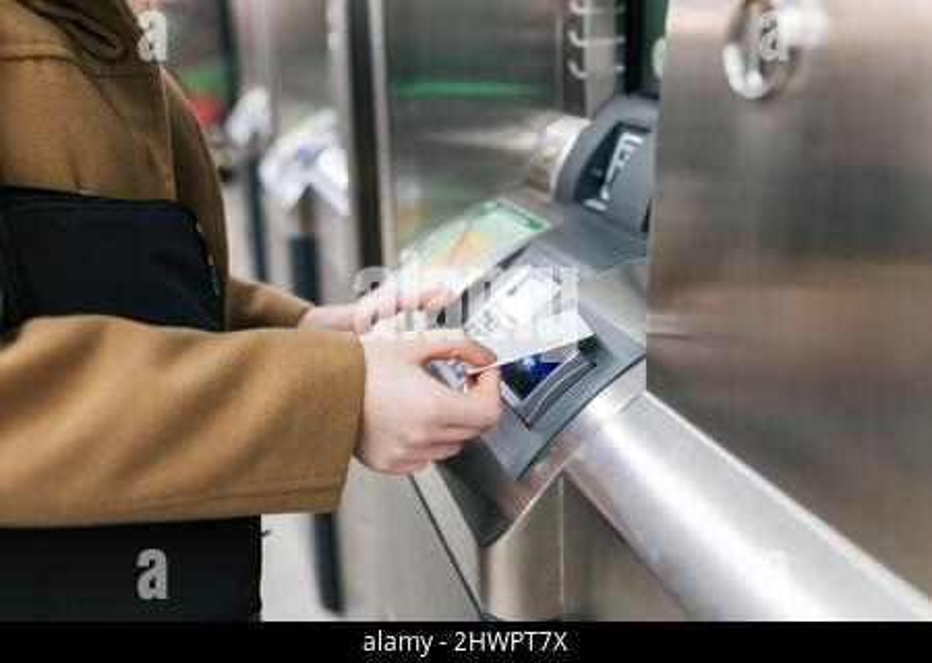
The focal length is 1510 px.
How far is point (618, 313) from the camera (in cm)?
94.9
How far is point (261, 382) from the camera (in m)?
0.82
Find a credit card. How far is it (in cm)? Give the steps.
Pixel: (533, 338)
Opposite edges: (467, 367), (585, 324)
Size in the image = sqrt((585 - 467)**2 + (367 - 324)**2) = 126 px
True size ~ 7.6 cm
Depth = focal length * true size / size in the image = 1510 * 7.6 / 126 = 91.1 cm
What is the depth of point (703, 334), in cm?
79.8
